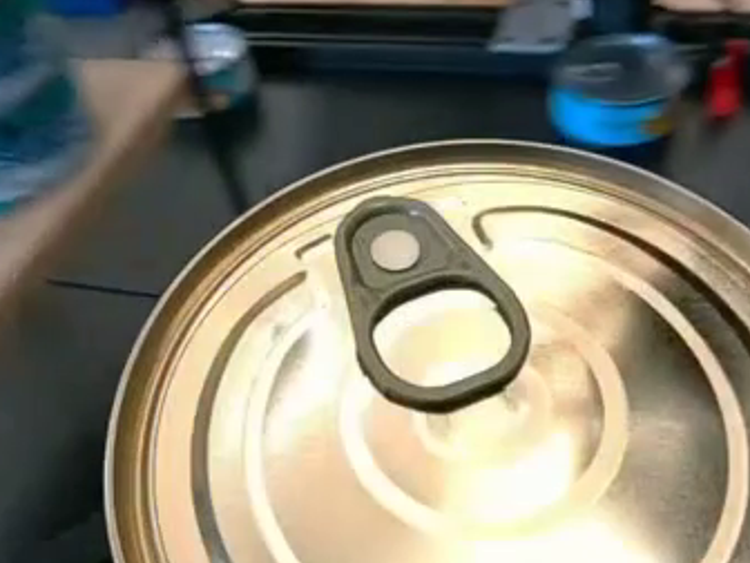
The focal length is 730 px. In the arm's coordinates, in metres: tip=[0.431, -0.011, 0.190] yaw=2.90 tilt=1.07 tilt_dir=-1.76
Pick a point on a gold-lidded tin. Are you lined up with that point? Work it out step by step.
Gold-lidded tin: at (503, 452)
Where the gripper would land, going straight down: (481, 503)
Offset right in the image ~ 0.003 m
Offset up in the image ~ -0.012 m (measured parallel to the ground, though from here the point appears above the landing spot)
Image right, in the arm's axes = (cos(yaw), sin(yaw)) = (cos(2.90), sin(2.90)) = (-0.971, 0.239)
Image up, in the arm's axes = (-sin(yaw), cos(yaw)) = (-0.239, -0.971)
Move = offset right * image right + offset up * image up = 0.003 * (-0.971, 0.239) + (-0.012) * (-0.239, -0.971) = (0.000, 0.012) m
Target = tip + move = (0.431, -0.011) + (0.000, 0.012) = (0.431, 0.001) m
Length of the move = sqrt(0.000**2 + 0.012**2) = 0.012 m
Lined up (within 0.02 m)? 0.012 < 0.02, so yes
